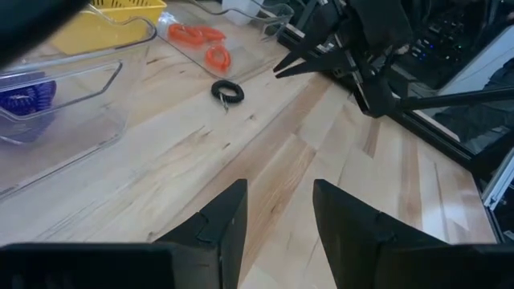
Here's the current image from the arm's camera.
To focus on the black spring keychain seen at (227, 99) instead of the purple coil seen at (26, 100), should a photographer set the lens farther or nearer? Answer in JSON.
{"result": "farther"}
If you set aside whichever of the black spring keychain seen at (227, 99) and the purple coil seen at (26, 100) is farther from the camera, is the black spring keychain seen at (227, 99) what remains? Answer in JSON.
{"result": "no"}
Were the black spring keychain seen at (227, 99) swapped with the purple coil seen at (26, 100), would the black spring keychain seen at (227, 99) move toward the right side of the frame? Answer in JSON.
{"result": "no"}
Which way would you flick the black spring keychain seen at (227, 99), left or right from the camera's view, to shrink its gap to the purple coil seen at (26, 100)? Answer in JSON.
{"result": "left"}
